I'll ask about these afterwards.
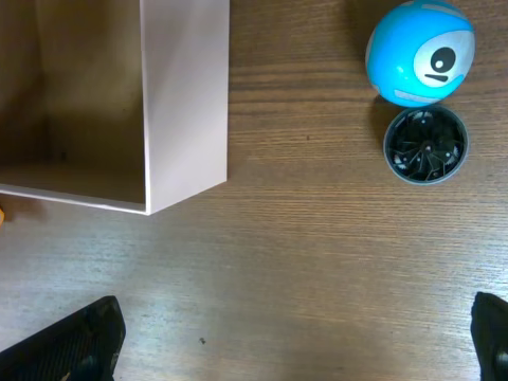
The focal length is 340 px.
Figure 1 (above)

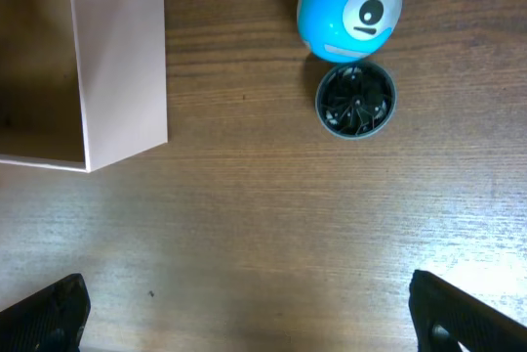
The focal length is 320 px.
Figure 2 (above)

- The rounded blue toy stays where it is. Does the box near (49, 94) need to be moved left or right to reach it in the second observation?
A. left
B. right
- B.
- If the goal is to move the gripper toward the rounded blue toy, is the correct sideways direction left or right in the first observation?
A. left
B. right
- B.
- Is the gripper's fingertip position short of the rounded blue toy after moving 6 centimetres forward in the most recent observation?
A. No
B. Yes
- B.
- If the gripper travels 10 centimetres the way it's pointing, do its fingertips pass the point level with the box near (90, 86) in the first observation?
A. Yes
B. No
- B.
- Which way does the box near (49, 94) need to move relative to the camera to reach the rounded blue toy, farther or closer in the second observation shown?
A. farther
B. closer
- B.
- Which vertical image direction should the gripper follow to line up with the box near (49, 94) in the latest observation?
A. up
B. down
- A.
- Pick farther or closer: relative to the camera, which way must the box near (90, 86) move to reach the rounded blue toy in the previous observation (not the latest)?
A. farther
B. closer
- B.
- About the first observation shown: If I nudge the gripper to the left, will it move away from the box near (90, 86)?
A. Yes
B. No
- B.
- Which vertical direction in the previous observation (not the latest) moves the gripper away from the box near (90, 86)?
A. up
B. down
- B.
